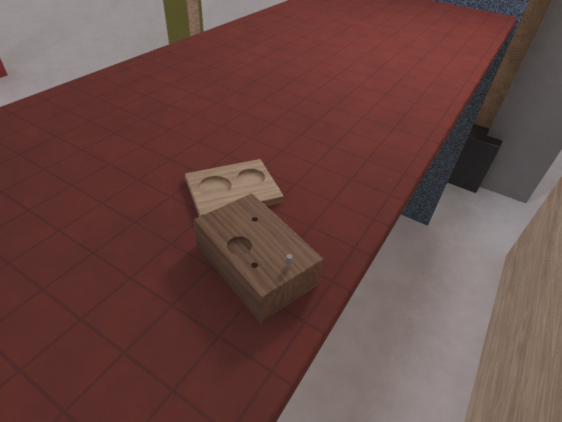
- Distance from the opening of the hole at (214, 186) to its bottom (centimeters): 0.5 cm
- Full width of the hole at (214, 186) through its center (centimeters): 3.9 cm
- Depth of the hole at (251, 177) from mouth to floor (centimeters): 0.5 cm
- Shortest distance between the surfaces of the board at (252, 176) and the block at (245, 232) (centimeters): 1.4 cm
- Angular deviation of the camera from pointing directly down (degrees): 47°
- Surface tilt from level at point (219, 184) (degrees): 1°
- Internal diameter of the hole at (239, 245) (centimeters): 2.2 cm
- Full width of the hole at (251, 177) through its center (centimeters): 3.4 cm
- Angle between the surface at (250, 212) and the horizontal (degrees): 0°
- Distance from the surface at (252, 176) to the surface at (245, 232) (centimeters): 13.2 cm
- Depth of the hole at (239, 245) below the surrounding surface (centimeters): 0.5 cm
